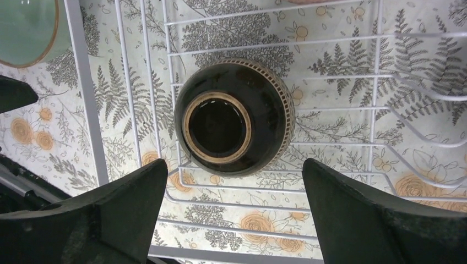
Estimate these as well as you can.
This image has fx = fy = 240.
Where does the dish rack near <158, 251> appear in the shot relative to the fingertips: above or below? below
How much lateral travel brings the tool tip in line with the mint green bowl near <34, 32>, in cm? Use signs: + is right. -20.3
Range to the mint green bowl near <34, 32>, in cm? 23.9
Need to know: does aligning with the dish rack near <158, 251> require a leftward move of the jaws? yes
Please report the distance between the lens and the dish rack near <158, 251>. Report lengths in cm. 18.0
